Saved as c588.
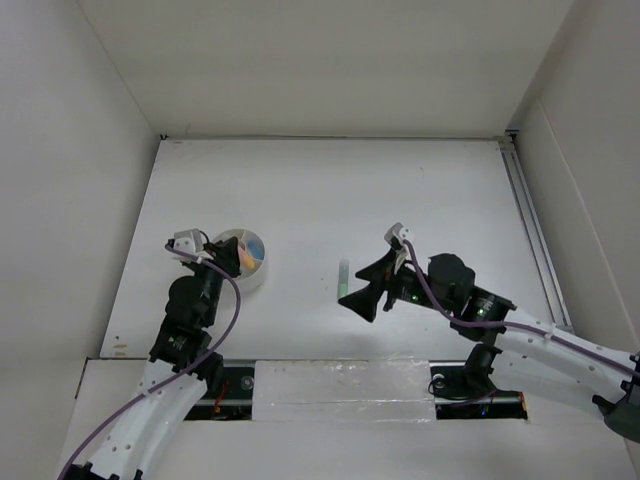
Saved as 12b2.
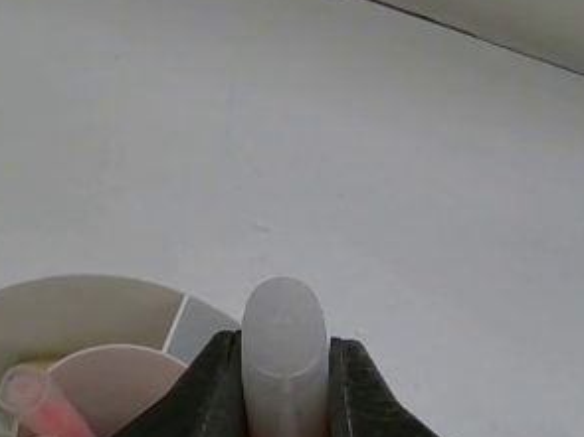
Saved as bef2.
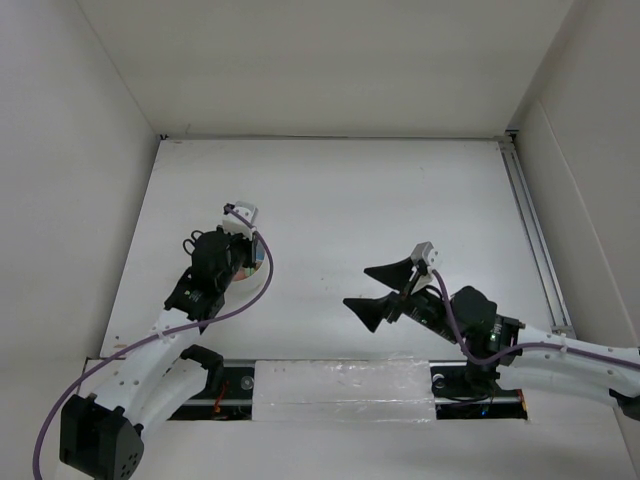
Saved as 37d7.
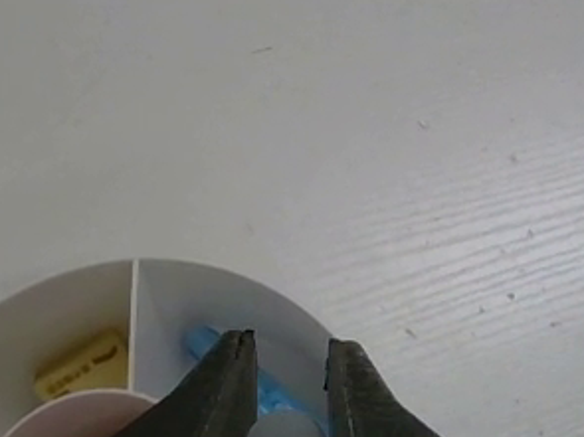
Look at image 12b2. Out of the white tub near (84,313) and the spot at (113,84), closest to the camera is the white tub near (84,313).
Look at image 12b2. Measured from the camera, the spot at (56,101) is 448 mm away.
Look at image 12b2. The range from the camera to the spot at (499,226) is 525 mm.
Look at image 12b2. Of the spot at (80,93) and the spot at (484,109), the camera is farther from the spot at (484,109).
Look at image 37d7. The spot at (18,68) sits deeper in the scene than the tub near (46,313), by 139 mm.
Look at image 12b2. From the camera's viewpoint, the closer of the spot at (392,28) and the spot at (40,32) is the spot at (40,32).
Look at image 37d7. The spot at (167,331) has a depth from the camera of 224 mm.
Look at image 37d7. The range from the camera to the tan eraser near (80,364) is 260 mm.
